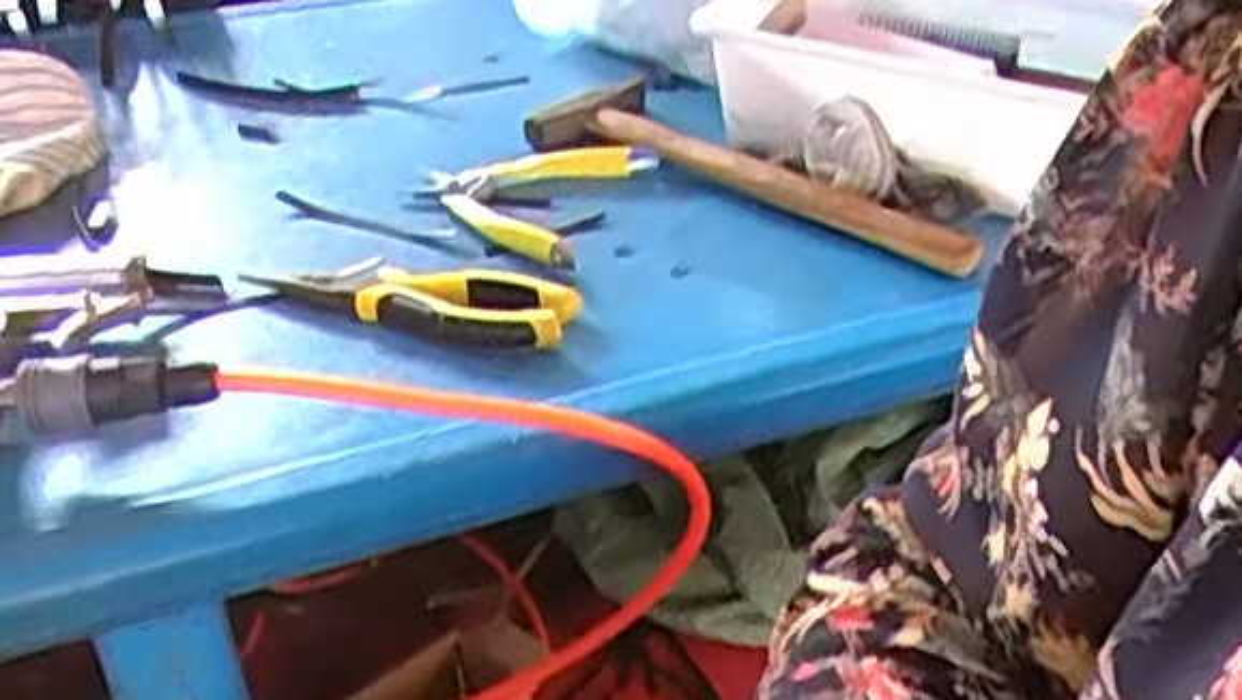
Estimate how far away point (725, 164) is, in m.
0.73
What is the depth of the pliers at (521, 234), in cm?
70.7
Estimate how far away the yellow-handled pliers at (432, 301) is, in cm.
62.4
